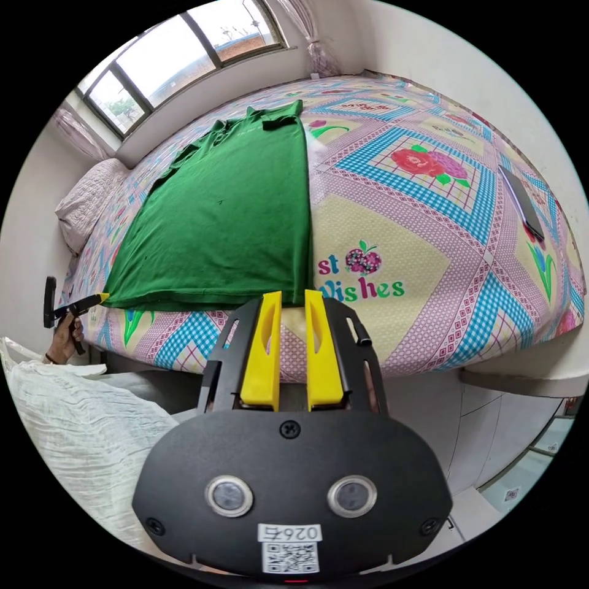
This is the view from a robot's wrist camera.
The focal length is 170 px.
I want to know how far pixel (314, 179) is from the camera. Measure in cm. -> Somewhere near 24 cm.
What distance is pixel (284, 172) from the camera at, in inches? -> It's 10 in away.
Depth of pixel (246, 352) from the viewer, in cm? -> I'd say 8 cm.
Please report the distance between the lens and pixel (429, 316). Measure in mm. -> About 153 mm from the camera.
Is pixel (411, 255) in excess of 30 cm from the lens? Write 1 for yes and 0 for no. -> 0
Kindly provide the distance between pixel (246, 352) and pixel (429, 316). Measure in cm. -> Roughly 18 cm in a straight line.
